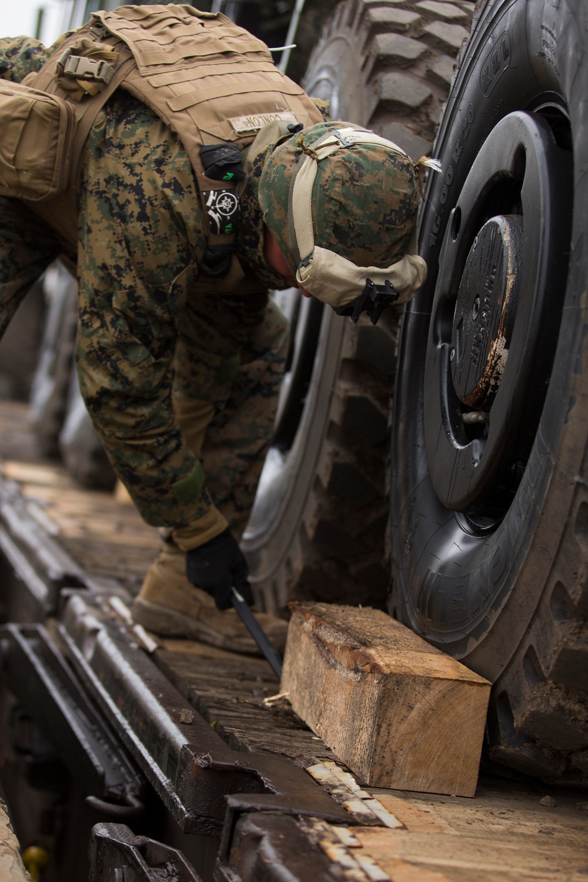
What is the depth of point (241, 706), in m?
3.428
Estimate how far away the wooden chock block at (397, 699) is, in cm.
301.7
